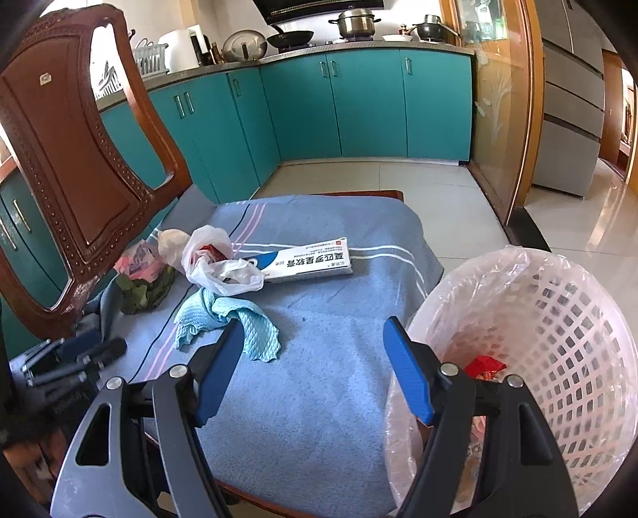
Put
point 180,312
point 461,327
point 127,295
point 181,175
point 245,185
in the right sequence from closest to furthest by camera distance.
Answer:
point 461,327, point 180,312, point 127,295, point 181,175, point 245,185

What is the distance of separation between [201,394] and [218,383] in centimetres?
1.4

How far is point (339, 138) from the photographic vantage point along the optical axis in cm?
140.7

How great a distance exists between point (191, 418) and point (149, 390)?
0.074 feet

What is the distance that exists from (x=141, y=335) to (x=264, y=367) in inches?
7.30

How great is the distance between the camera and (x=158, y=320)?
261mm

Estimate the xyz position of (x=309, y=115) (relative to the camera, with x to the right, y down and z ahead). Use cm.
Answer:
(-4.2, -88.8, 133.3)

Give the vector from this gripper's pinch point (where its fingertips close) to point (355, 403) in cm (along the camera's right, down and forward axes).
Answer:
(2.8, 7.2, 3.0)

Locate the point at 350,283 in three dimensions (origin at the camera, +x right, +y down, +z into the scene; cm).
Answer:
(3.5, 2.5, 24.7)

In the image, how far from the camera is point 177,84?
2.093 feet

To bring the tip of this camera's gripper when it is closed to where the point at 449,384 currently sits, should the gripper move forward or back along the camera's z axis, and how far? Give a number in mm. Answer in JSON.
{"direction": "back", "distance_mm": 64}

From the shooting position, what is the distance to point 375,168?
140.8 centimetres

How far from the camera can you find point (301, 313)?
0.233m

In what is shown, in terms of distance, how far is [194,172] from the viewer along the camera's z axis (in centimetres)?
85.1

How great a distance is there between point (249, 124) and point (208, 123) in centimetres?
35.5

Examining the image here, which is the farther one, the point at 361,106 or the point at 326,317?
the point at 361,106

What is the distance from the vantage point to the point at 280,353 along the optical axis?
20.5cm

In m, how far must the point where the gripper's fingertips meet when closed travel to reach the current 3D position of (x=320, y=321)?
0.096

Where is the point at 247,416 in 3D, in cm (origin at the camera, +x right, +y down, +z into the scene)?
(-5.6, 12.8, 16.4)

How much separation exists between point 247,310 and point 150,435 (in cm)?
16.7

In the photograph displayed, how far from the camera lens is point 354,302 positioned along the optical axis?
22.9 cm

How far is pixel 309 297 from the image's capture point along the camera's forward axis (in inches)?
9.69

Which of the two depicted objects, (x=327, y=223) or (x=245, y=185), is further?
(x=245, y=185)

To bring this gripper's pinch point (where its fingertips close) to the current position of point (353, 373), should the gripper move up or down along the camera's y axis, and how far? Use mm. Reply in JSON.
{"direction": "down", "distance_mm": 54}

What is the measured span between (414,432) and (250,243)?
0.982 ft

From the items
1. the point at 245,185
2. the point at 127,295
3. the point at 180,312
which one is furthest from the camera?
the point at 245,185

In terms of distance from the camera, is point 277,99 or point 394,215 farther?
point 277,99
